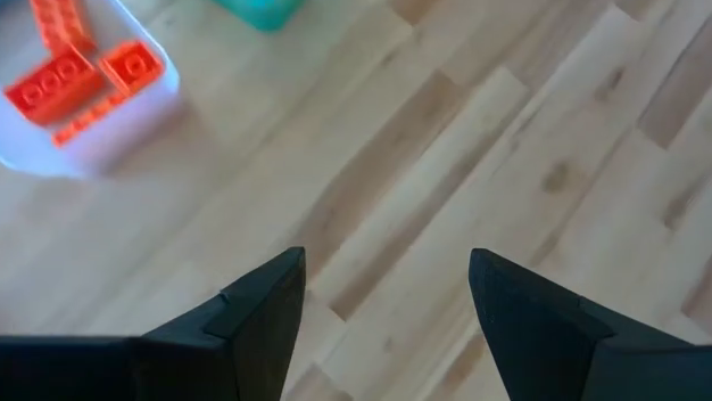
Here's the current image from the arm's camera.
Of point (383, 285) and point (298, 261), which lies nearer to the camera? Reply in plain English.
Point (298, 261), by the look of it.

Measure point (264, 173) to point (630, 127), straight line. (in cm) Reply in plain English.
About 35.5 centimeters apart.

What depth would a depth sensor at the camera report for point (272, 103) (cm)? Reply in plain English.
The camera is 33.1 centimeters from point (272, 103).

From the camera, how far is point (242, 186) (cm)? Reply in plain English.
I'd estimate 31.4 centimeters.

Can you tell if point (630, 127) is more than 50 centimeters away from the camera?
No.

